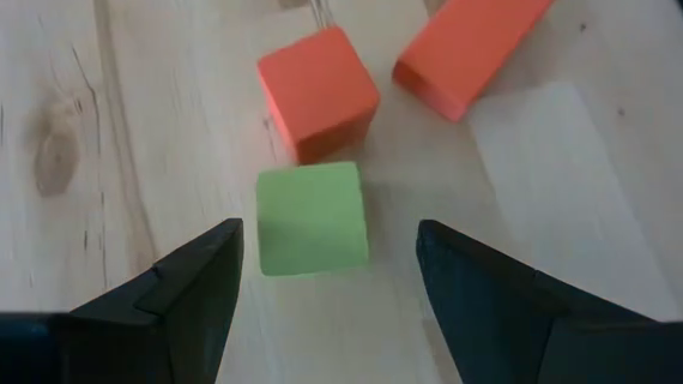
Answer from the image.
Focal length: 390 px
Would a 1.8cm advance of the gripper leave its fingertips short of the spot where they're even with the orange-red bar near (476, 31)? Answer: yep
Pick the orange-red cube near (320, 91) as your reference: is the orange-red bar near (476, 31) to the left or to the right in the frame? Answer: right
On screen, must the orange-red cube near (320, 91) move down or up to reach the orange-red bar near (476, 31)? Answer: up
